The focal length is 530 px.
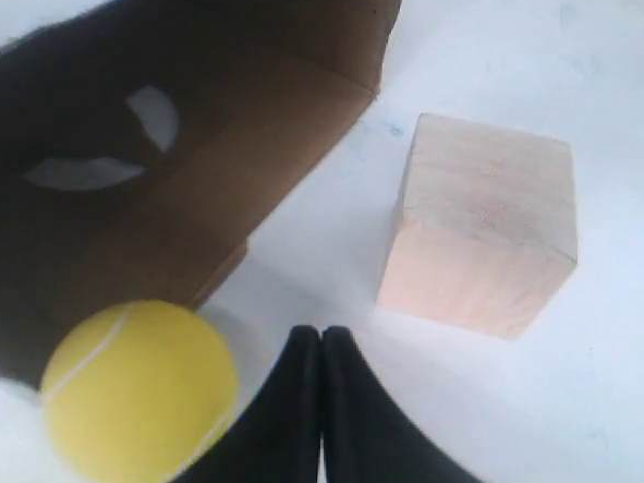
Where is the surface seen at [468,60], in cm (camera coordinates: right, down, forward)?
(9.4, -11.6, 34.3)

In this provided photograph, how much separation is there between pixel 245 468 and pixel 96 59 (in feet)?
0.969

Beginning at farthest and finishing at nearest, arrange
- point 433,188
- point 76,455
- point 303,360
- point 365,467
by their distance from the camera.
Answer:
point 433,188
point 76,455
point 303,360
point 365,467

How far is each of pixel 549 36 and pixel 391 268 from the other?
0.253m

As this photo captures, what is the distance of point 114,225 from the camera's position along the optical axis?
24.3cm

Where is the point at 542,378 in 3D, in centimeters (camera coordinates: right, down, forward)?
(8.7, 5.4, 21.7)

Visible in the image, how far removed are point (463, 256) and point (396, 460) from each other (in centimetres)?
12.9

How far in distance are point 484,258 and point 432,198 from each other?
0.027 metres

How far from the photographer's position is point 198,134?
0.280 metres

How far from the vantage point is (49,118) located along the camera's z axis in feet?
0.903

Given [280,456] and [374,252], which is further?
[374,252]

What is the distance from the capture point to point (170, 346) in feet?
0.526

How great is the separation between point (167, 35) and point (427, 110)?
163 mm

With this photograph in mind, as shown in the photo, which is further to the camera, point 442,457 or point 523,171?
point 523,171

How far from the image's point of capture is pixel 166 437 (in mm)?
151

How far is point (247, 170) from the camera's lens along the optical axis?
268mm

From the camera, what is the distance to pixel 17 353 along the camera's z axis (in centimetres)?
20.1

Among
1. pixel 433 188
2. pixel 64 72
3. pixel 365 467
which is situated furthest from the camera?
pixel 64 72

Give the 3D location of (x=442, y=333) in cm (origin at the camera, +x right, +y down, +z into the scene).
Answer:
(5.0, 3.8, 22.6)

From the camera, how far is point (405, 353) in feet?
0.719

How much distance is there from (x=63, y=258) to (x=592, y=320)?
228 millimetres

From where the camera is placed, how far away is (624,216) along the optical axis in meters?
0.271

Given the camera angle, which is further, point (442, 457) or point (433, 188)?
point (433, 188)
